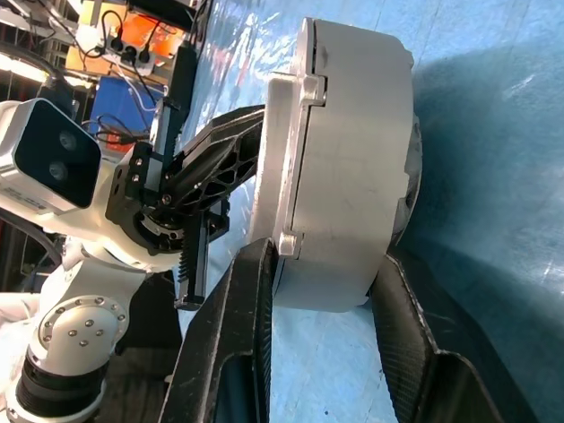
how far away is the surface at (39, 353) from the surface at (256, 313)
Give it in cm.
23.4

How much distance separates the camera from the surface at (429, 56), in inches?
4.9

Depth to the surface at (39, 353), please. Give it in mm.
226

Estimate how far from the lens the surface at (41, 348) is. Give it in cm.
22.5

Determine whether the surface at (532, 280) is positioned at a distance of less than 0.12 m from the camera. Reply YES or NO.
YES

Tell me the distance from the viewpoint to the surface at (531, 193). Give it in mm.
84

